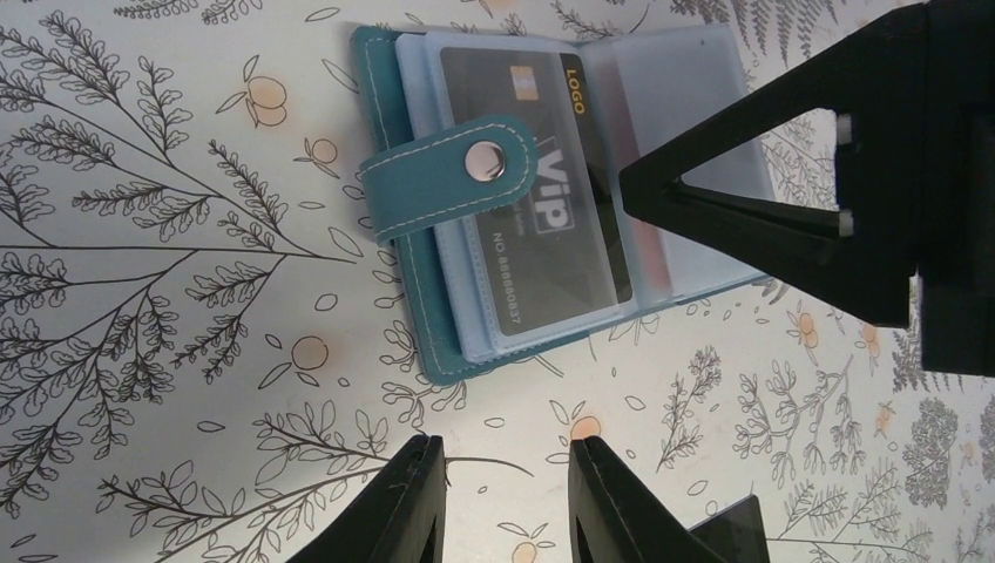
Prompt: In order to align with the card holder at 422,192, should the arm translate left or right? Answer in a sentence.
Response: With respect to the fingers, the card holder at 422,192 is located on the left.

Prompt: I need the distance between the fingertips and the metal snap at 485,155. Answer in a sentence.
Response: Right now, the metal snap at 485,155 is 69 mm from the gripper tips.

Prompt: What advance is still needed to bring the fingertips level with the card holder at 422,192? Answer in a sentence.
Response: Ignoring sideways offset, the card holder at 422,192 is ahead of the fingertips along the gripper's axis by 50 mm.

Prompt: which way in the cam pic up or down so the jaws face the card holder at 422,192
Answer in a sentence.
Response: To aim directly at the card holder at 422,192, the end effector must shift, in its own camera frame, up.

